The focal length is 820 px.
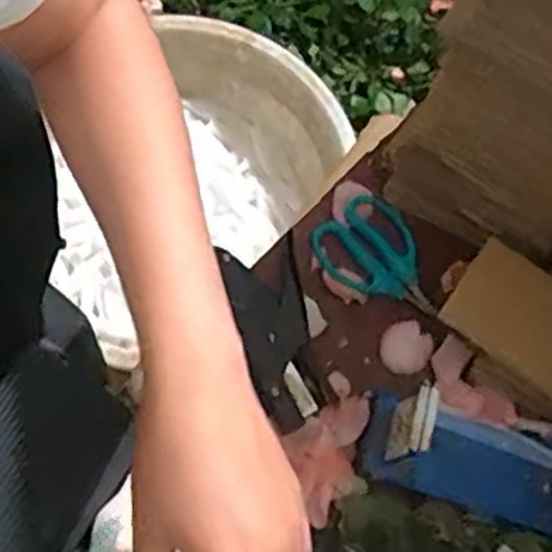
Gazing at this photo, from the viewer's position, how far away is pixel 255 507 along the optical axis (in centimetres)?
37.8

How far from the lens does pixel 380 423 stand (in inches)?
24.49

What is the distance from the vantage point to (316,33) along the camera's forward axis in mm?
1620

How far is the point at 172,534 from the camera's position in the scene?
0.369 meters

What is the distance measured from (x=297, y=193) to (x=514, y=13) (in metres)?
0.907

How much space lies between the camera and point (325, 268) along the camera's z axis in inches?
26.72

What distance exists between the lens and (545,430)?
63.4 centimetres

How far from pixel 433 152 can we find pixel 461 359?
16.3cm

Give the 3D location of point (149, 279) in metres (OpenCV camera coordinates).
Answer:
(-0.061, 0.001, 0.394)

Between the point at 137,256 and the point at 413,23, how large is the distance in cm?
132.4

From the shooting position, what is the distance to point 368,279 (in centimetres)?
68.0

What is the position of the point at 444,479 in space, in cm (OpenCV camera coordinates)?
(12.0, 14.5, 61.5)

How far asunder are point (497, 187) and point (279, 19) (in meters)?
1.110

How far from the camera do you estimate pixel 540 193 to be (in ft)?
1.959

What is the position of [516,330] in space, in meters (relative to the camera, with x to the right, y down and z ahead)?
(0.195, 0.043, 0.697)

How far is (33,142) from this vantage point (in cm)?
26.2
